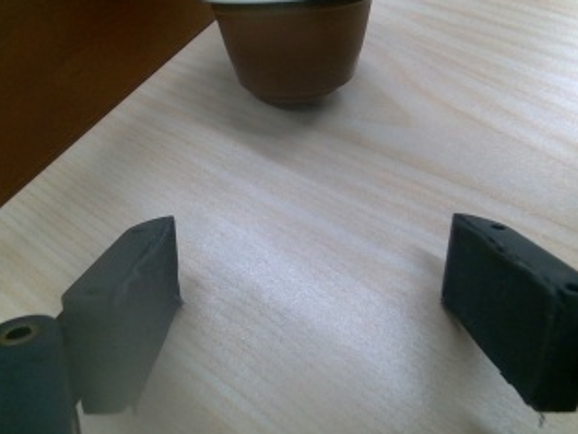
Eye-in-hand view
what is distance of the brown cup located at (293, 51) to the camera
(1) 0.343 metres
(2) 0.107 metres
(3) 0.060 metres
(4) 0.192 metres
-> 2
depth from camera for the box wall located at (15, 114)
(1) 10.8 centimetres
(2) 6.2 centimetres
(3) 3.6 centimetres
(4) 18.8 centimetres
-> 1
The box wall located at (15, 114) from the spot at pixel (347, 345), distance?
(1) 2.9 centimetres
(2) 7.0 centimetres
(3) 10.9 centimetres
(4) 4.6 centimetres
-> 3
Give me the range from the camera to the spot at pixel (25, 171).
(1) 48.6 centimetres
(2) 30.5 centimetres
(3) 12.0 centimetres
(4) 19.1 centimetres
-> 3
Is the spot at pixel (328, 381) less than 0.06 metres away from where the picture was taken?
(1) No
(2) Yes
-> 1
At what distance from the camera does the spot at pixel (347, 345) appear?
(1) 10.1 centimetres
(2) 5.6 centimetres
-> 1
